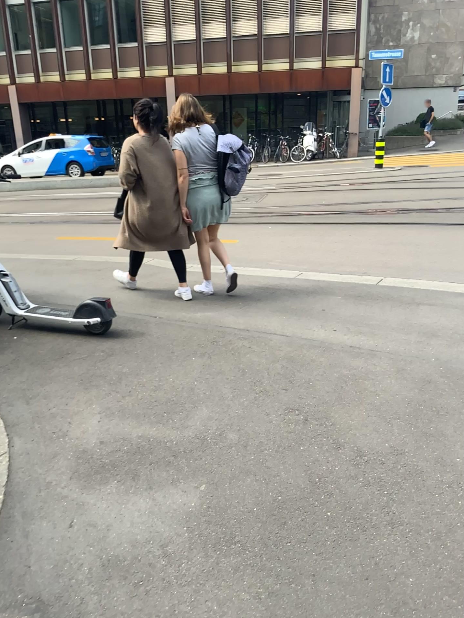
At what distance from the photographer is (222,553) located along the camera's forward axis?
1.82m

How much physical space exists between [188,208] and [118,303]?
1.02 metres

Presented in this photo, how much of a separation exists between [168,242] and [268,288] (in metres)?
1.00

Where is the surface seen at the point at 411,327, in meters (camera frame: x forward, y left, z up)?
(3.63, -1.26, -0.13)

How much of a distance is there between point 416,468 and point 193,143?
9.90 ft

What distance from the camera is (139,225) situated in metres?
4.38

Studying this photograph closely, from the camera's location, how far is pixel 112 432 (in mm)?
2555

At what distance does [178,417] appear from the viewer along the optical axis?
2658mm

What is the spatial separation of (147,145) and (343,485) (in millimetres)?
3181

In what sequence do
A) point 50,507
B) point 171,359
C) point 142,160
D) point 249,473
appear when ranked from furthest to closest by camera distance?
point 142,160
point 171,359
point 249,473
point 50,507

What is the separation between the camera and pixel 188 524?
1.95 m

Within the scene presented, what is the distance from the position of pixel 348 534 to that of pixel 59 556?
1.03 meters

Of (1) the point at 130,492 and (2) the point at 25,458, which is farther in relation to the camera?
(2) the point at 25,458

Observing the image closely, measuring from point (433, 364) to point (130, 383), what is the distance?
1794 millimetres

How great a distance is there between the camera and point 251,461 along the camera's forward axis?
7.55ft

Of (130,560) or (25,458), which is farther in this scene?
(25,458)

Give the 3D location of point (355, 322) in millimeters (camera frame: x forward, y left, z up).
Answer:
(3786, -906, -101)

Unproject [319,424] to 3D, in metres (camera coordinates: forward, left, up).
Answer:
(2.54, -0.43, -0.57)

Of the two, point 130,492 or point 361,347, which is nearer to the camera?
point 130,492

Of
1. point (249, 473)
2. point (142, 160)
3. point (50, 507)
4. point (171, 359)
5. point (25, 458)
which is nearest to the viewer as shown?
point (50, 507)

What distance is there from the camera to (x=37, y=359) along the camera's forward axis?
136 inches

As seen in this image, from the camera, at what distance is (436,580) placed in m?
1.68

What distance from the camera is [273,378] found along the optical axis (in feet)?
9.88
